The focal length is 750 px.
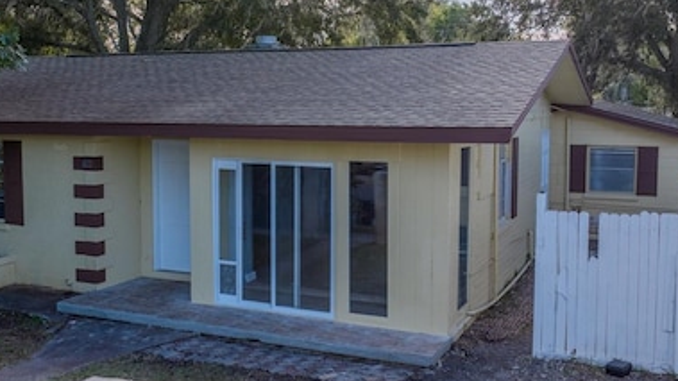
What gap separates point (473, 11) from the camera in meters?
28.7

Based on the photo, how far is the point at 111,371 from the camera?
7.40 metres

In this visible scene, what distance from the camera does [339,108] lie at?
28.9ft

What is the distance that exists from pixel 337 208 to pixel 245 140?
1403 millimetres

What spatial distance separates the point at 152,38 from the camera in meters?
22.8

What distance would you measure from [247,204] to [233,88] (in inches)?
86.1

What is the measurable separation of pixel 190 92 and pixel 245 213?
2.50 meters

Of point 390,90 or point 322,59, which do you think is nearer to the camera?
point 390,90

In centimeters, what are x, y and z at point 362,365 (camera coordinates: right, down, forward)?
(23, 178, 775)

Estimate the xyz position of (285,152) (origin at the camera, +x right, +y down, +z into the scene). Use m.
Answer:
(-0.64, -0.45, 8.88)

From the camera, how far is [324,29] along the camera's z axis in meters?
24.2

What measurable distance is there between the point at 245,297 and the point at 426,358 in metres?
2.64

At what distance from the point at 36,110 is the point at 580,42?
20211mm

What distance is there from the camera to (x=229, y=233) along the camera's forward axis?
935cm

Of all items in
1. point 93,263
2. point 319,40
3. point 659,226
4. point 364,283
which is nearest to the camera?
point 659,226

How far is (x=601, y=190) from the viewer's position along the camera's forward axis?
53.5 ft

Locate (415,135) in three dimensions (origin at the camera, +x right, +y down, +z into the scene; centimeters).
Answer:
(79, -57, 778)

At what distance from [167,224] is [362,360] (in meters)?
4.36

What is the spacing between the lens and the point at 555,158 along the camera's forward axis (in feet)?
53.4

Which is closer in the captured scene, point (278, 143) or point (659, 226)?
point (659, 226)

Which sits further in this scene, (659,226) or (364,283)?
(364,283)

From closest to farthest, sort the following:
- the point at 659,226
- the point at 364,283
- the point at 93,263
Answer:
1. the point at 659,226
2. the point at 364,283
3. the point at 93,263

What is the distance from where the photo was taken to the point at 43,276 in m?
11.0
